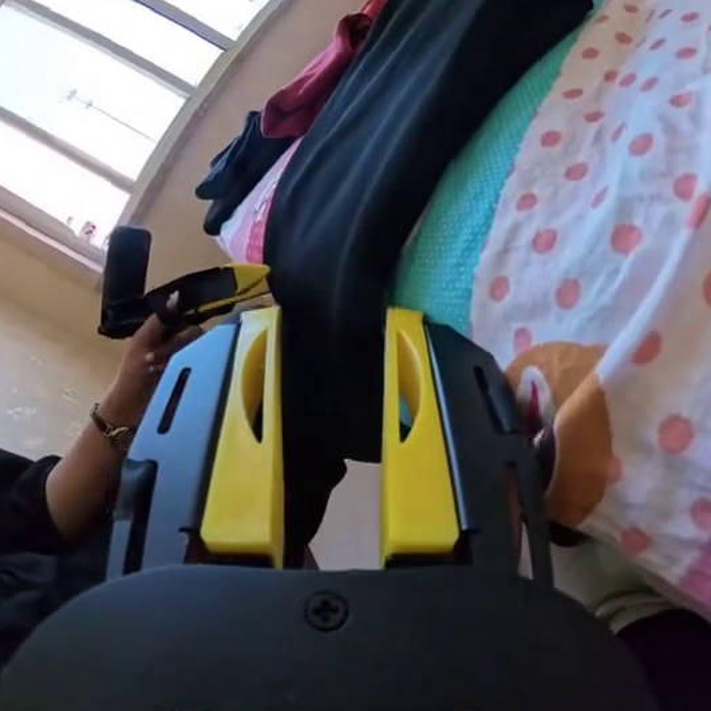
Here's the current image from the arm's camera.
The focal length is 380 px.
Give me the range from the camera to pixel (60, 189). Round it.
1.30 meters.
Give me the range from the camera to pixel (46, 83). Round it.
1.08 meters.
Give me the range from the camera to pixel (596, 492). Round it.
0.09 meters.
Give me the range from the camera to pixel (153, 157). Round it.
1.39 meters.
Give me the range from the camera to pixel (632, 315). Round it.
0.08 meters.
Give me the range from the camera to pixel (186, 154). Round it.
1.37 meters.
